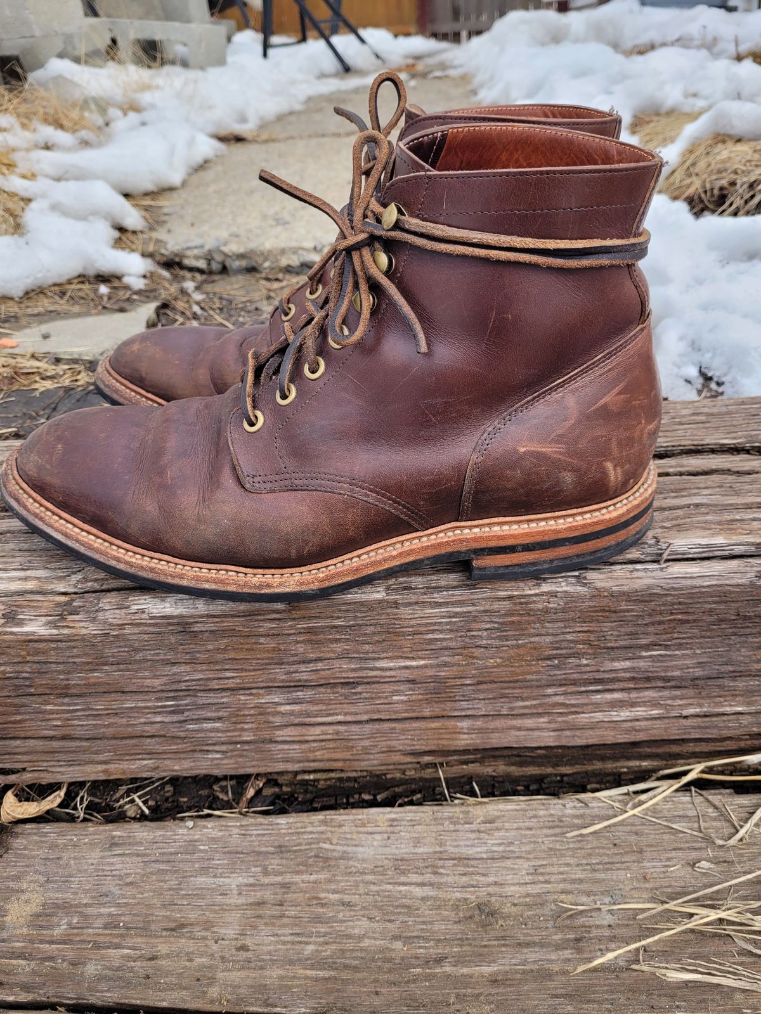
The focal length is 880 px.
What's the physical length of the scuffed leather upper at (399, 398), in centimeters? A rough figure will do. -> 29 cm
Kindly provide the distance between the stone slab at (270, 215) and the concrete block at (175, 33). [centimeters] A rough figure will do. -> 110 cm
